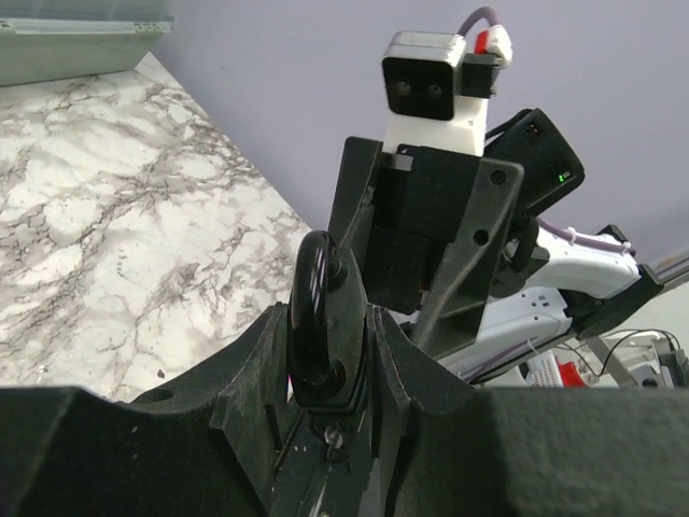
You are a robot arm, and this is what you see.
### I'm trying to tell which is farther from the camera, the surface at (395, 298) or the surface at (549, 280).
The surface at (549, 280)

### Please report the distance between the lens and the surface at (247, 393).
7.7 cm

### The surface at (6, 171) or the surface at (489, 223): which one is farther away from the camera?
The surface at (6, 171)

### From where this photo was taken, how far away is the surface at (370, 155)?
23.5 cm

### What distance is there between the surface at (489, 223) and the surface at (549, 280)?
24.9 cm

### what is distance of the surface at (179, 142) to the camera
67.7 cm

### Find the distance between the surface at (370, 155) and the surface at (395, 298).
8.5 cm

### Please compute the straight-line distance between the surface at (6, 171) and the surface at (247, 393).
50.7 cm

